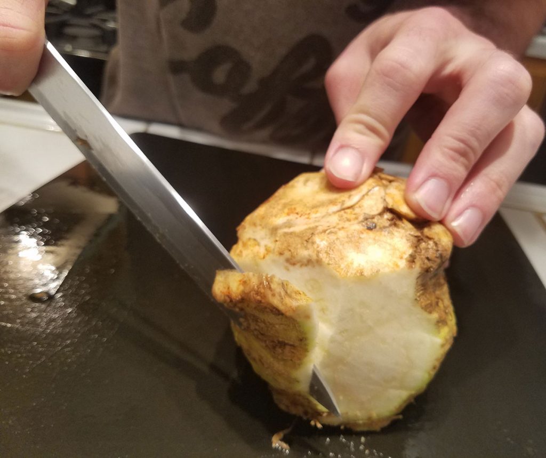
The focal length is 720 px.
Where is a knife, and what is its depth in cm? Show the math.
Location: (140, 183)
Edges: (39, 66), (337, 412)
Size in pixels = √((337 - 39)² + (412 - 66)²) = 457 px
Physical size ≈ 18.0 cm
Depth = focal length × physical size / size in pixels = 720 × 18.0 / 457 = 28.4 cm
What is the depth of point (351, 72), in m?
0.356
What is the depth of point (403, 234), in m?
0.277
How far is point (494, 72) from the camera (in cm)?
30.8
